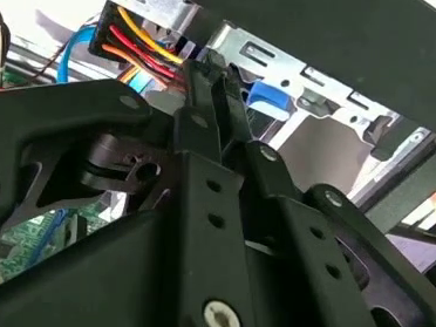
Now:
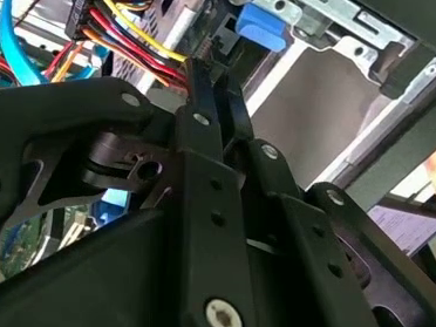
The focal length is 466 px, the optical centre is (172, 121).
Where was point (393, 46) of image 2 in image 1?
[382, 118]
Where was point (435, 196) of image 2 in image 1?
out of view
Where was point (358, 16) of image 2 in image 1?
[351, 96]
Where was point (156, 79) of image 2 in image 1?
hidden
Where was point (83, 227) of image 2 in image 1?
hidden
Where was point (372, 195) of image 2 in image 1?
hidden
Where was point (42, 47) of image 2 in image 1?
hidden
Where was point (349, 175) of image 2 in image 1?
hidden
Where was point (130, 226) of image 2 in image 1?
on the gripper
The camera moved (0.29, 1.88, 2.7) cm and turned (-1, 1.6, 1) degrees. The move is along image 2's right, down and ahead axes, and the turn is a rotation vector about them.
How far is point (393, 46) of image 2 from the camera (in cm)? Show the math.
Same point in image 1: (382, 118)
Lens distortion: small
With the camera's turn undone = (382, 118) rotated by (1, -1.6, -1) degrees = (366, 106)
Shift in y = 106 - 46 = 60 px
Pixels from centre = 106 - 121 = -15 px
Depth = (focal length × move down - pixels from centre × move ahead) / shift = (466 × 1.88 - (-15) × 2.7) / 60 = (876.08 - (-40.5)) / 60 = 916.58 / 60 = 15.3 cm
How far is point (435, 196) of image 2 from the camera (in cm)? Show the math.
Same point in image 1: out of view, so can't triangulate
Depth ≈ 45.9 cm
